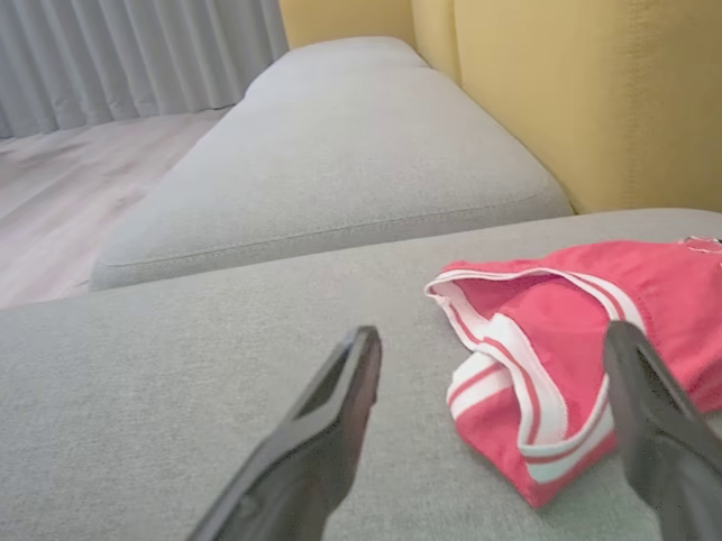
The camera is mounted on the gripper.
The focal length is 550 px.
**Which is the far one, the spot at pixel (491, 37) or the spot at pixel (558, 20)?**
the spot at pixel (491, 37)

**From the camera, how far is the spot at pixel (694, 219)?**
430 millimetres

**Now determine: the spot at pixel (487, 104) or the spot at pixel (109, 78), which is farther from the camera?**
the spot at pixel (109, 78)

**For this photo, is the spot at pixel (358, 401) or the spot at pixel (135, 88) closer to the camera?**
the spot at pixel (358, 401)

